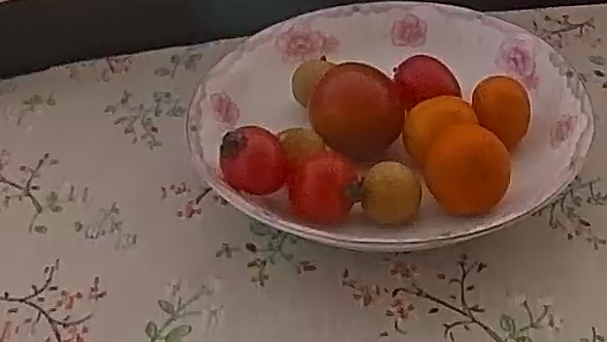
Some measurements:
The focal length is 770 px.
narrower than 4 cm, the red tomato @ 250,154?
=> Yes.
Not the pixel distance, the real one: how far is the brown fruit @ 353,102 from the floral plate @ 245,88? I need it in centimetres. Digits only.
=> 6.8
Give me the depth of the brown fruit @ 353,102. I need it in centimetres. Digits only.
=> 32.6
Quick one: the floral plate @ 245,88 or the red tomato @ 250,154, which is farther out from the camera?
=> floral plate
